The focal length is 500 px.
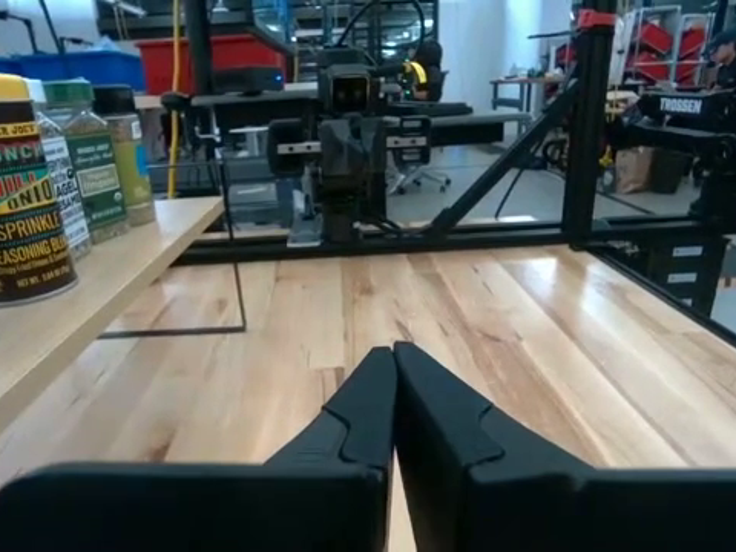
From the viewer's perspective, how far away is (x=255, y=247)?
837 millimetres

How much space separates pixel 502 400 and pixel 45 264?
319mm

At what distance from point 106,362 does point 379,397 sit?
0.508 meters

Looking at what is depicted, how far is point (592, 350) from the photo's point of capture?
448 millimetres

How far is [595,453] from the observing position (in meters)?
0.331

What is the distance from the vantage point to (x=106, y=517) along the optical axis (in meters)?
0.035

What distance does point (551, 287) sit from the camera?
2.106ft

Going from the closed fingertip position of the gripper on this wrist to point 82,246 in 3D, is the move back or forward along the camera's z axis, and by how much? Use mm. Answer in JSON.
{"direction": "forward", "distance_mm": 217}

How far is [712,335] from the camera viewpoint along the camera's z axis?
18.40 inches

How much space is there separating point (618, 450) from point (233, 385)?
292 millimetres

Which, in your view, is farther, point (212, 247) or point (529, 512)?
point (212, 247)

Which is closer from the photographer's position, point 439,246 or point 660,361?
point 660,361

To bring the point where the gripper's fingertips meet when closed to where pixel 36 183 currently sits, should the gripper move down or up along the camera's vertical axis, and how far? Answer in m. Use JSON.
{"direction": "up", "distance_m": 0.068}

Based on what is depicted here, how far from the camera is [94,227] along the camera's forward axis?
35.6 centimetres

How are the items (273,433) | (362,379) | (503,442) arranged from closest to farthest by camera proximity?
(503,442) → (362,379) → (273,433)

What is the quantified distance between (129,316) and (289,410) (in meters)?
0.336

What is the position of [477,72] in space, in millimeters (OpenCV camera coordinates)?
(1117, -2079, 5128)

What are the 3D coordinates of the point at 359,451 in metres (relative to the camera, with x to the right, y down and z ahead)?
(-0.001, 0.022, 0.061)

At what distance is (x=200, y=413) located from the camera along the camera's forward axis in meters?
0.379

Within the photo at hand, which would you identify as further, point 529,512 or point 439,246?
point 439,246

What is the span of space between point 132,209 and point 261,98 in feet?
3.053

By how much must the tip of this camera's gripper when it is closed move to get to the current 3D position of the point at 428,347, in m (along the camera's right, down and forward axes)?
(0.052, 0.049, 0.376)

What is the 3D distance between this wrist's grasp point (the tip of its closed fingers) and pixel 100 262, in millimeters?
281

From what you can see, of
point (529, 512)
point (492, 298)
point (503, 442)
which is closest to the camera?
point (529, 512)

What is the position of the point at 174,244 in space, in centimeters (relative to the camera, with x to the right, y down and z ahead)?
(-14.8, -2.4, 37.3)

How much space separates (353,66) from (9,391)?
1.630 feet

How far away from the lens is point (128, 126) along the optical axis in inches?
15.34
